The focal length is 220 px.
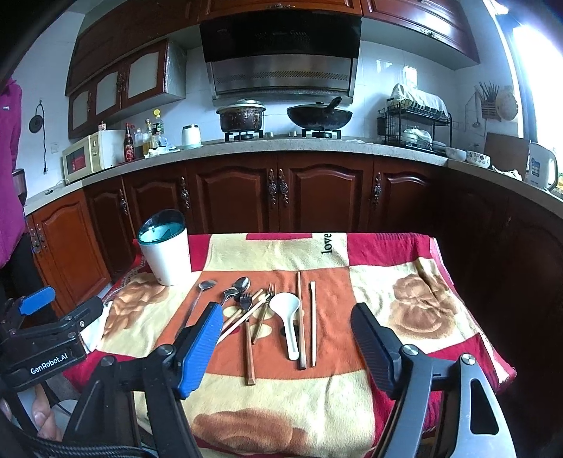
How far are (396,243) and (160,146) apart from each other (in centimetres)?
128.7

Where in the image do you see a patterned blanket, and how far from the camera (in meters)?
(281, 394), 0.236 meters

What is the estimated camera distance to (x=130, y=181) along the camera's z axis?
86.3 cm

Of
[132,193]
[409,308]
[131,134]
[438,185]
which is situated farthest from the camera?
[131,134]

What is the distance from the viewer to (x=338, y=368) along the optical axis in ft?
0.878

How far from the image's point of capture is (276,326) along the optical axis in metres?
0.348

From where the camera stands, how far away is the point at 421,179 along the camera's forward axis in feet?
2.680

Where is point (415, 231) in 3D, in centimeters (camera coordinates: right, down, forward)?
(65.0, -9.6, 93.3)

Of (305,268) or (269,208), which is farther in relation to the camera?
(269,208)

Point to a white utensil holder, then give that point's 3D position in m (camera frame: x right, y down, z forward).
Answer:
(165, 250), at (-0.245, -0.001, 0.403)

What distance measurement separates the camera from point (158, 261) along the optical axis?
40.8 centimetres

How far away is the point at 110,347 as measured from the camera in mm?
270

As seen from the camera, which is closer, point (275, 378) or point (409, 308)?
point (275, 378)

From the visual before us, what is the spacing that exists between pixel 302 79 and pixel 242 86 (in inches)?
14.79

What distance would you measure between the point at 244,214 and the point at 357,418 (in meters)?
0.873

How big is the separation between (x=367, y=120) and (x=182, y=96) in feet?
4.171

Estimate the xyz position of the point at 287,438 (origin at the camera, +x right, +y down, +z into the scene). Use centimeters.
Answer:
(0.4, 21.5, 18.0)

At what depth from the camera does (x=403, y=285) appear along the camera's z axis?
420 mm

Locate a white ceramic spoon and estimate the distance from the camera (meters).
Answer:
(286, 310), 0.376 meters

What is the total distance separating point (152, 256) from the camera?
1.316 feet
